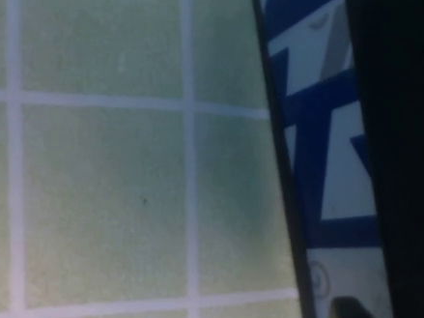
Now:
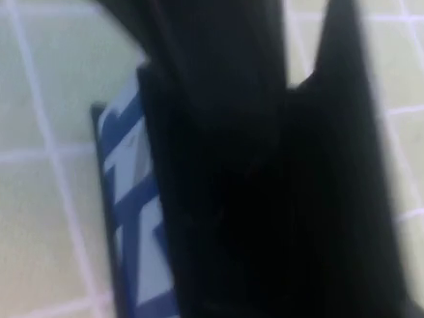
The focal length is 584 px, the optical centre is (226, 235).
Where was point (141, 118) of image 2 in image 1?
moved
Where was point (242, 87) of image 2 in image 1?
out of view
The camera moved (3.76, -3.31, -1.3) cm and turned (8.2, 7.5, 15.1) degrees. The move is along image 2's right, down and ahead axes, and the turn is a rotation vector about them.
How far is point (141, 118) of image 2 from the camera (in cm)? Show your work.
Match in image 1: it moved, so can't triangulate
Depth by eye ~ 16.1 cm
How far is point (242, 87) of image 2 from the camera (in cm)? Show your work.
Match in image 1: out of view, so can't triangulate
Depth by eye ~ 13.7 cm
